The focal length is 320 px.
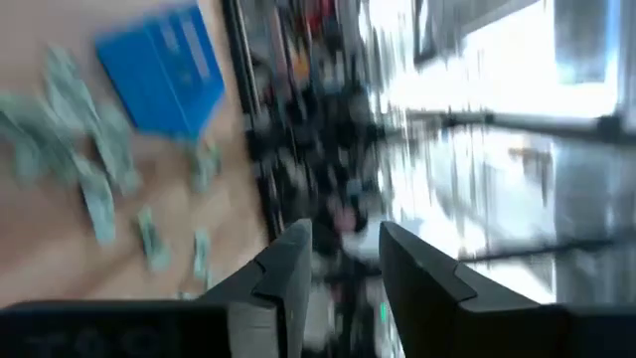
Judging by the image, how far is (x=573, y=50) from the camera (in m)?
2.112

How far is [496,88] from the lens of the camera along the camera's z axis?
2.832 metres

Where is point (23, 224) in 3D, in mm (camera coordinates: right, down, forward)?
(-180, 26, 193)

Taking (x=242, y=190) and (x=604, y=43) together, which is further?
(x=604, y=43)

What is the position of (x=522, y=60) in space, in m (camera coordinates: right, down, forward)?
(1.715, -1.033, 2.706)

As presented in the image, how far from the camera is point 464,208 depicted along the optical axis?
120.05 inches

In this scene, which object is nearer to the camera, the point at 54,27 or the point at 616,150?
the point at 54,27

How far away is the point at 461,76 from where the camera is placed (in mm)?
3017

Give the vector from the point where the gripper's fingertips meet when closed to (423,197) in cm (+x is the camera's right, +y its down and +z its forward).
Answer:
(100.8, 13.3, 305.2)

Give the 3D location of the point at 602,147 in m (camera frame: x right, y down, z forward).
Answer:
(1.974, -0.239, 2.225)

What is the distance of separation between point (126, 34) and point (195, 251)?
24.9cm

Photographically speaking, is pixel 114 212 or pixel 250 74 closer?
pixel 114 212

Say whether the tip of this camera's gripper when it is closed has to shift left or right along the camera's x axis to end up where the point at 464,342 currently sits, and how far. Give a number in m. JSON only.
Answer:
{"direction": "right", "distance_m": 0.017}

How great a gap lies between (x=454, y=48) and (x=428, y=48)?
0.234m

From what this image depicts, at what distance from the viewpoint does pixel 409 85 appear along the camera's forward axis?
10.493ft

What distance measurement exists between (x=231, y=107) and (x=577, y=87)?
2.576 meters

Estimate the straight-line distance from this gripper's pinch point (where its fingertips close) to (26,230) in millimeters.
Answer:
208

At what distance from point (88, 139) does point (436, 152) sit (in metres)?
3.130

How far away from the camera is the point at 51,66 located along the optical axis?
227 millimetres

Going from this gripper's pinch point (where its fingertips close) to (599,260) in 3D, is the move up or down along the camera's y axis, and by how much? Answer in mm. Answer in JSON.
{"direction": "down", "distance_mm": 542}

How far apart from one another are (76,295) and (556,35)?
291.6 centimetres

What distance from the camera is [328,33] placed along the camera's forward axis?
2.893 metres

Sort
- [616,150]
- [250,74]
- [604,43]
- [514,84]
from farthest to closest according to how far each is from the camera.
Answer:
1. [514,84]
2. [616,150]
3. [604,43]
4. [250,74]

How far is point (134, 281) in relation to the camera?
28.2 centimetres

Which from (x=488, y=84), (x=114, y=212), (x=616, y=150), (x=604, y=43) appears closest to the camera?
(x=114, y=212)

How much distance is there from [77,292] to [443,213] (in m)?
3.208

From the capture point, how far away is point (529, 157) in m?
2.764
